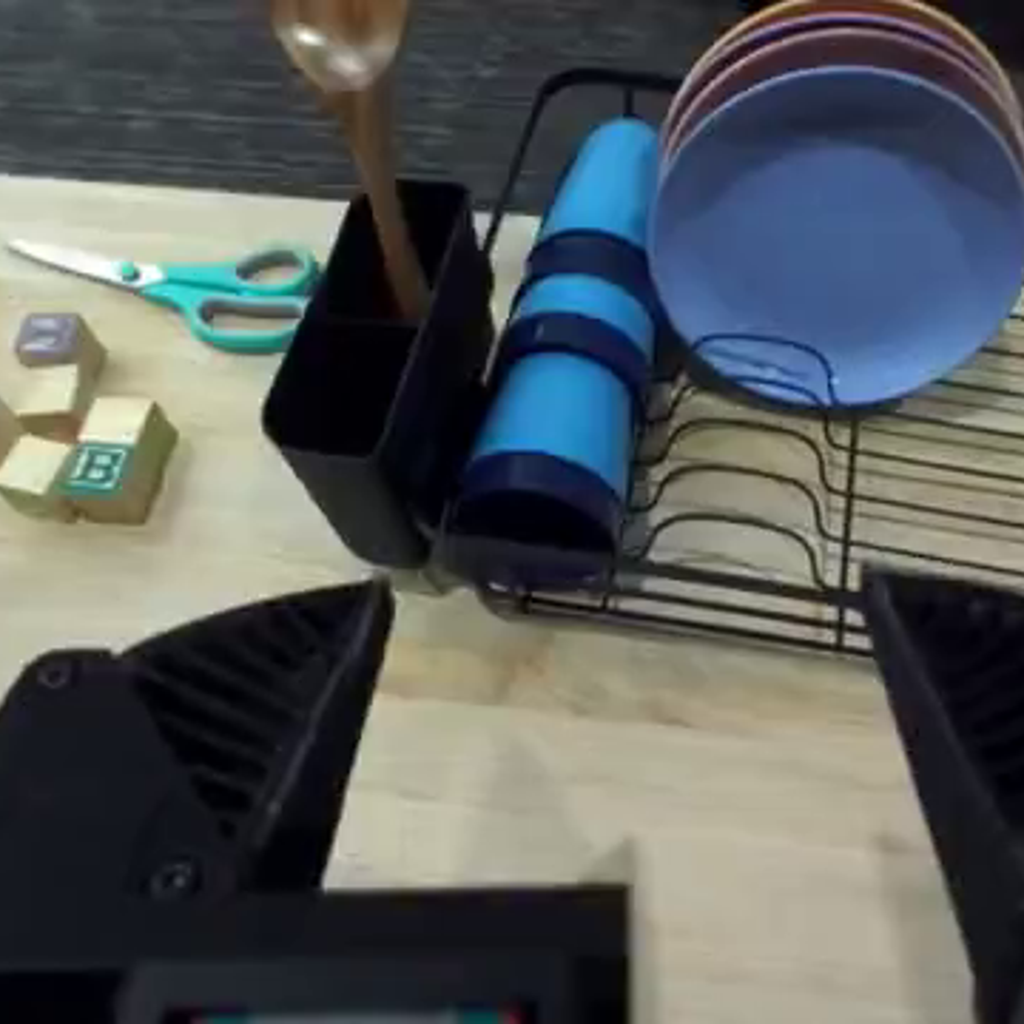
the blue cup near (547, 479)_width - 6.6 centimeters.
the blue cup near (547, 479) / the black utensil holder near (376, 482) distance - 7.0 centimeters.
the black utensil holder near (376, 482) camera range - 40.6 centimeters.
